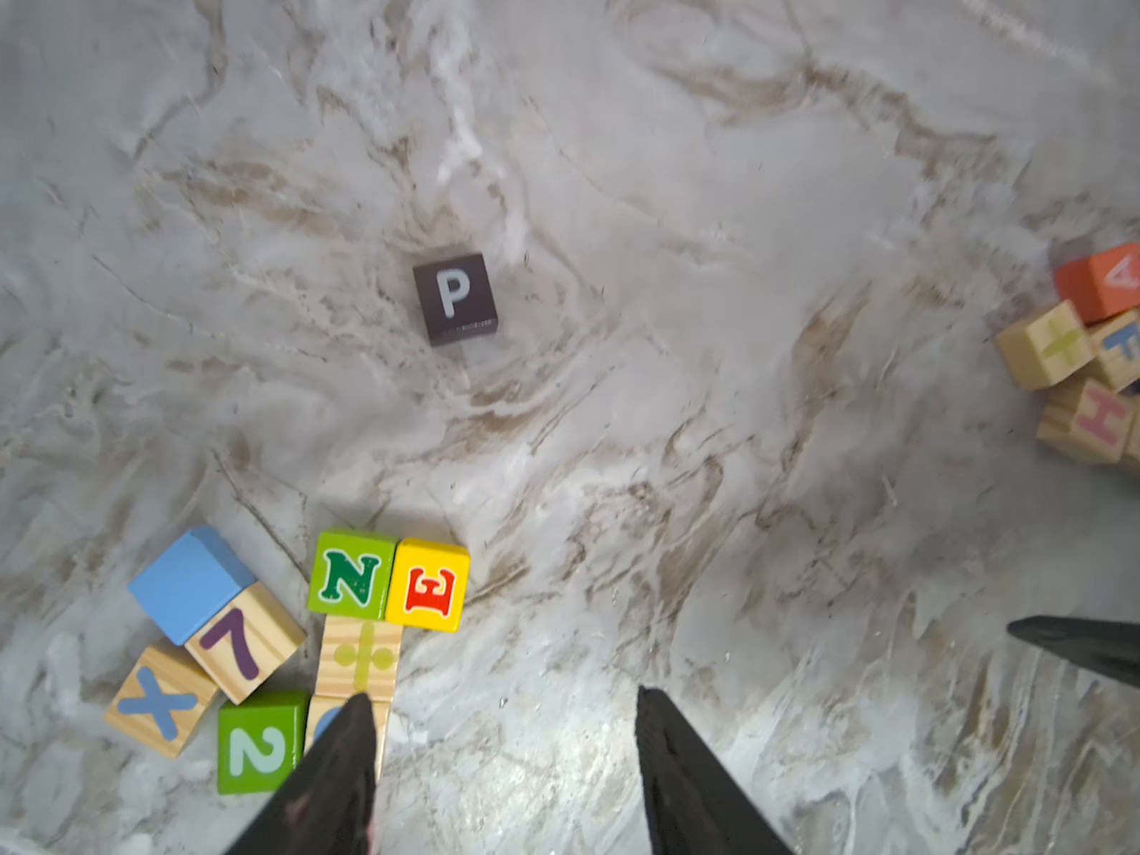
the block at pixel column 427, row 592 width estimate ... 0.028 metres
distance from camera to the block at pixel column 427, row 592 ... 0.186 metres
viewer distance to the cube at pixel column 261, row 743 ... 0.179 metres
